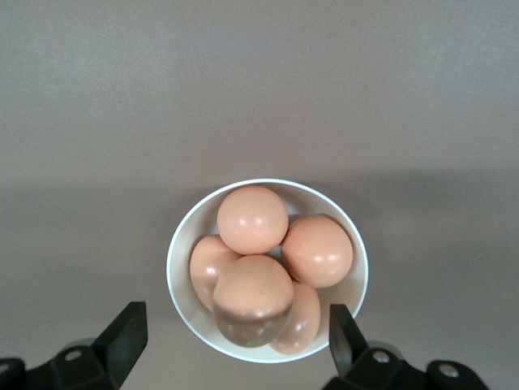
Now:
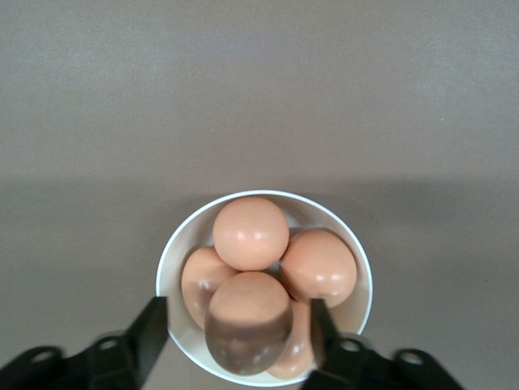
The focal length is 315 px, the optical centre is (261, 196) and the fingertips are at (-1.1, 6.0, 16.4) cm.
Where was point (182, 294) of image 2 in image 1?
[190, 280]
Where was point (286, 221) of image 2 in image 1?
[286, 208]
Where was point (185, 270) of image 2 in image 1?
[193, 257]
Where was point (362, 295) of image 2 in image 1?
[359, 274]
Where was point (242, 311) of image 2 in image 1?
[246, 290]
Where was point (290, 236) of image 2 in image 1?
[290, 222]
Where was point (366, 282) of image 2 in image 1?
[362, 262]
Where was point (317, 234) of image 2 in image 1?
[315, 219]
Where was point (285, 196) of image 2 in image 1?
[284, 183]
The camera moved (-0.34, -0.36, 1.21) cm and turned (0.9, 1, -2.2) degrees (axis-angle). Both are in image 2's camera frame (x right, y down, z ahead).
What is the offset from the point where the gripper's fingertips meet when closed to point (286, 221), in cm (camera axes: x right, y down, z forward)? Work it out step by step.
Match in image 1: (286, 208)
Lens distortion: small
Corrected for the turn = (286, 208) rotated by (-0.9, -1, 2.2) degrees = (280, 214)
Disparity in y = 214 − 221 = -7 px, too small to triangulate
Depth by eye ≈ 17.1 cm
Right of the camera = (x − centre x) × depth / focal length = (286 − 261) × 17.1 / 315 = 1.4 cm
Down from the camera = (y − centre y) × depth / focal length = (221 − 196) × 17.1 / 315 = 1.4 cm
From the fingertips = (right, down, depth) − fingertips = (1.4, 1.4, 17.1) − (-1.1, 6.0, 16.4) = (2.5, -4.6, 0.7) cm
Between the fingers? no
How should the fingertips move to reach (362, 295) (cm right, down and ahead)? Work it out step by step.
Match in image 1: (359, 274)
Lens distortion: small
Corrected for the turn = (359, 274) rotated by (-0.9, -1, 2.2) degrees = (350, 282)
Disparity in y = 282 − 295 = -13 px
Pixels from centre = 282 − 196 = 86 px
Depth = (focal length × move down − pixels from centre × move ahead) / disparity = (315 × (-0.36) − 86 × 1.21) / (-13) = (-113.4 − 104.06) / (-13) = -217.46 / (-13) = 16.7 cm
Right of the camera = (x − centre x) × depth / focal length = (362 − 261) × 16.7 / 315 = 5.4 cm
Down from the camera = (y − centre y) × depth / focal length = (295 − 196) × 16.7 / 315 = 5.2 cm
From the fingertips = (right, down, depth) − fingertips = (5.4, 5.2, 16.7) − (-1.1, 6.0, 16.4) = (6.5, -0.8, 0.3) cm
Between the fingers? no
